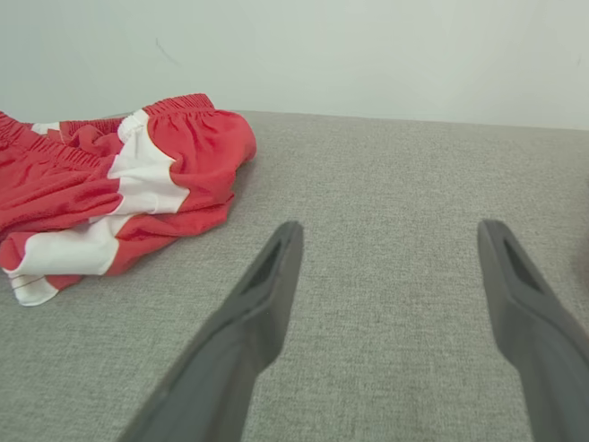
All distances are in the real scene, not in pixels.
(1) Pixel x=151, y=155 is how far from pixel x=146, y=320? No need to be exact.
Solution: 12 cm or so.
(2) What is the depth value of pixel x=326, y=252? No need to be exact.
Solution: Roughly 26 cm from the viewpoint.
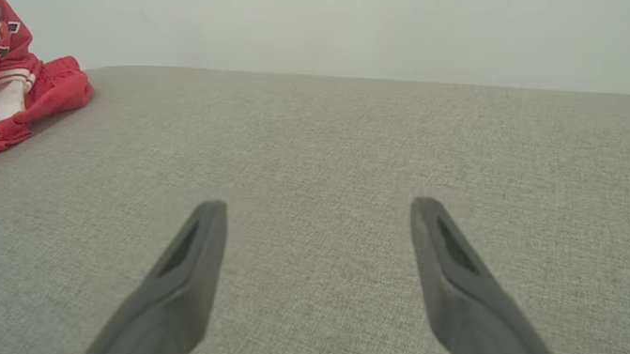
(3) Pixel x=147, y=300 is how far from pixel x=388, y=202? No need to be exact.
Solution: 19 cm or so.
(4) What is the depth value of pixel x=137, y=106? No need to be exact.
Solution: Roughly 44 cm from the viewpoint.
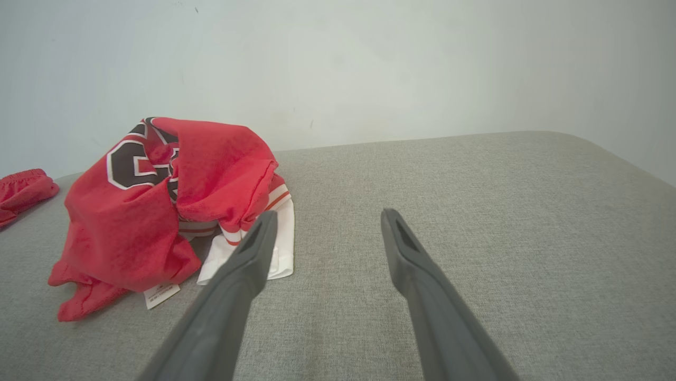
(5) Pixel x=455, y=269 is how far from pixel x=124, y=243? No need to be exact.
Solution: 24 cm or so.
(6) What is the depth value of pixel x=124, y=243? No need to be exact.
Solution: Roughly 18 cm from the viewpoint.
